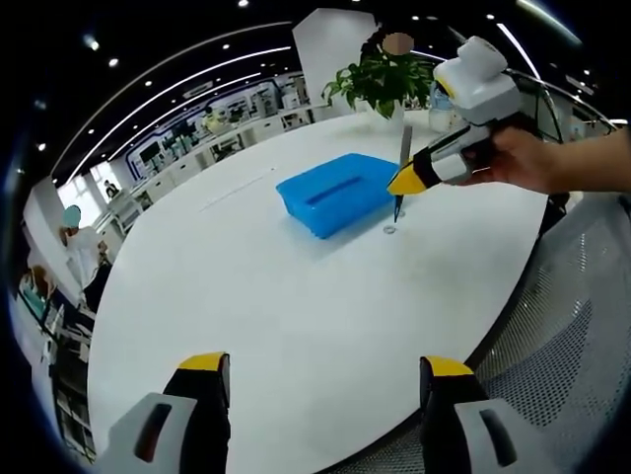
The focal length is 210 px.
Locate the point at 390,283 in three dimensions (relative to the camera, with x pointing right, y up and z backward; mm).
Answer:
(67, -32, -209)

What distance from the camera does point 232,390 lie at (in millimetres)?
155

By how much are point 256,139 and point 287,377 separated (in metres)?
2.606

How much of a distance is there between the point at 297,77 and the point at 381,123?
16.296 ft

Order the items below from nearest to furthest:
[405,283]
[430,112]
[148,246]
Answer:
[405,283], [148,246], [430,112]

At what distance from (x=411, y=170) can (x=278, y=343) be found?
21.4 cm

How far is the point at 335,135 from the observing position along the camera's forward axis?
2.252 feet

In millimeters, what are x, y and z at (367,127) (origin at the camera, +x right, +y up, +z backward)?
(162, 500, -708)

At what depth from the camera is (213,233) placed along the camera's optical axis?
14.30 inches

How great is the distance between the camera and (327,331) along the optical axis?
0.612 feet

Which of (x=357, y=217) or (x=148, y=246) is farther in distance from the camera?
(x=148, y=246)

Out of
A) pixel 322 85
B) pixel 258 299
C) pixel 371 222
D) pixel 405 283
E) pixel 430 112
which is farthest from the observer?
pixel 322 85

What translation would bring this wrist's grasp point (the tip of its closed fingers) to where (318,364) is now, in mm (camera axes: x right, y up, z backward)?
(-10, -39, -49)

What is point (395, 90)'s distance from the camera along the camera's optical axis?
1.571 feet

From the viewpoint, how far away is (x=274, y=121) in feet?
6.971

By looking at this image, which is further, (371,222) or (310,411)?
(371,222)

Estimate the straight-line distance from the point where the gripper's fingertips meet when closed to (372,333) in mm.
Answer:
72

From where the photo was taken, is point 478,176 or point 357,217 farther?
point 357,217

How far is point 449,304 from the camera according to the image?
0.175m

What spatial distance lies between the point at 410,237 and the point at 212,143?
270.4cm

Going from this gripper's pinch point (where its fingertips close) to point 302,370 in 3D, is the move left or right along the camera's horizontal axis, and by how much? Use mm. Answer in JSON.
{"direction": "left", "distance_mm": 25}

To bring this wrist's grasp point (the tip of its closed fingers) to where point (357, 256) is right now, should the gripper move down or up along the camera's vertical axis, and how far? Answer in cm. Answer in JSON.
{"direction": "up", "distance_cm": 5.5}

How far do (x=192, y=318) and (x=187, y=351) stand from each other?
4.8cm

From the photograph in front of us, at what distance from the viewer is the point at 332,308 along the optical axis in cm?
20.3

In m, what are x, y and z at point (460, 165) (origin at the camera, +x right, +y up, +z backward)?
(0.117, 0.077, -0.141)

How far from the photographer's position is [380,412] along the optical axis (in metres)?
0.124

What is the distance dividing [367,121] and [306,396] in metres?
1.001
